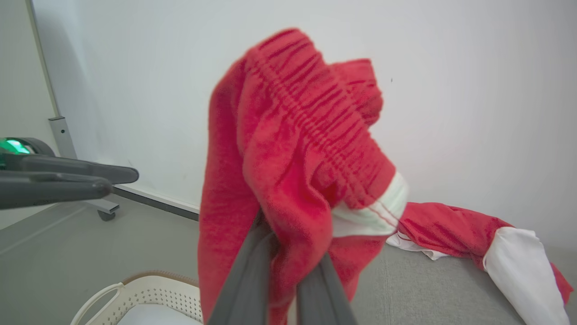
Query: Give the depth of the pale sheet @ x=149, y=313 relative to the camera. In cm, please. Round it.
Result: 50
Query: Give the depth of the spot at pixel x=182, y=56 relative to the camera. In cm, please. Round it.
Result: 63
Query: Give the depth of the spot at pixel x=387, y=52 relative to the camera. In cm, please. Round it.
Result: 47
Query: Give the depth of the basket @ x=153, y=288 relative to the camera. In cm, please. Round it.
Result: 51
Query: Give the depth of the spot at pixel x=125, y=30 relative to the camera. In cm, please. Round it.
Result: 65
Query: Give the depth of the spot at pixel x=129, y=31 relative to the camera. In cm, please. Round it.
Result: 64
